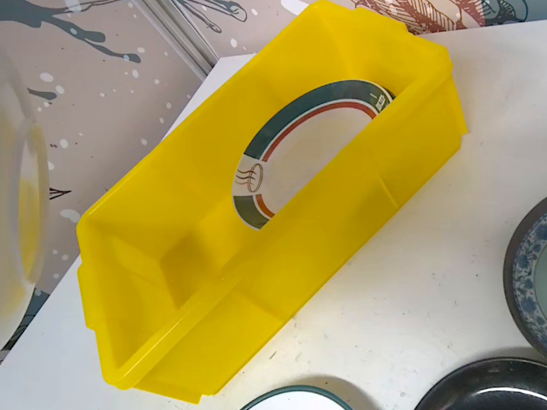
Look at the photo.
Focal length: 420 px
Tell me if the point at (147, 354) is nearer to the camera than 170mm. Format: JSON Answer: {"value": false}
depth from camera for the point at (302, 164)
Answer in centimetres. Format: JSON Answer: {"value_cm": 49.8}
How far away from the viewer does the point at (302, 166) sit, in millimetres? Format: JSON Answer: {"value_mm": 496}
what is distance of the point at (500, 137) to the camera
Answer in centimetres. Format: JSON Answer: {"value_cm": 37.1}
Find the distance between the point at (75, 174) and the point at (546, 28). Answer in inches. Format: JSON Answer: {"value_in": 28.1}
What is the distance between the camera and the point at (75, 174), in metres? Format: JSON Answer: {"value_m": 0.790}
